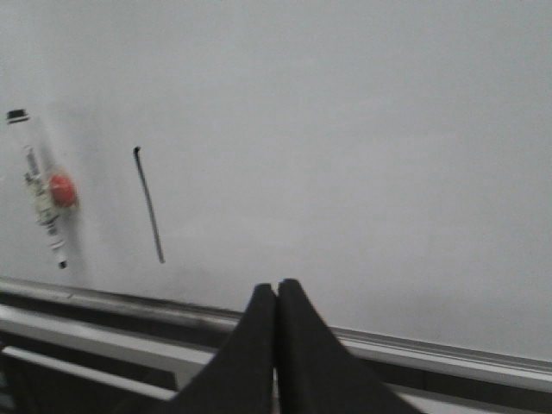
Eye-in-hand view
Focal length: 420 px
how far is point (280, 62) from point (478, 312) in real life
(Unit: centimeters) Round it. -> 18
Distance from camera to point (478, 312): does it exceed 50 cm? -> No.
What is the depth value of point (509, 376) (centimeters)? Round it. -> 24
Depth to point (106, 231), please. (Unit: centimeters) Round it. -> 37
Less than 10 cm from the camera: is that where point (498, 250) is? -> No.
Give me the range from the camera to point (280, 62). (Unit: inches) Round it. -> 10
